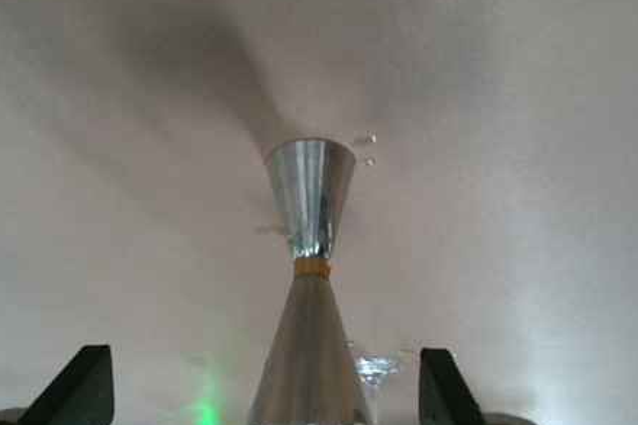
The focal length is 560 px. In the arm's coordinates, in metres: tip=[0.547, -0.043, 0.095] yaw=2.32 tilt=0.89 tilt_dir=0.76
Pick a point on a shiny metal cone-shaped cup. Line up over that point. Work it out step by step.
Shiny metal cone-shaped cup: at (311, 405)
Where the gripper would land: (269, 109)
Offset right in the image ≈ 0.013 m
Offset up in the image ≈ -0.014 m
Image right, in the arm's axes = (cos(yaw), sin(yaw)) = (cos(2.32), sin(2.32)) = (-0.681, 0.732)
Image up, in the arm's axes = (-sin(yaw), cos(yaw)) = (-0.732, -0.681)
Move = offset right × image right + offset up × image up = 0.013 × (-0.681, 0.732) + (-0.014) × (-0.732, -0.681) = (0.001, 0.019) m
Goal = tip + move = (0.547, -0.043) + (0.001, 0.019) = (0.548, -0.024) m
Distance to move = √(0.001² + 0.019²) = 0.019 m
Lined up before the move (within 0.02 m)? 0.019 < 0.02, so yes
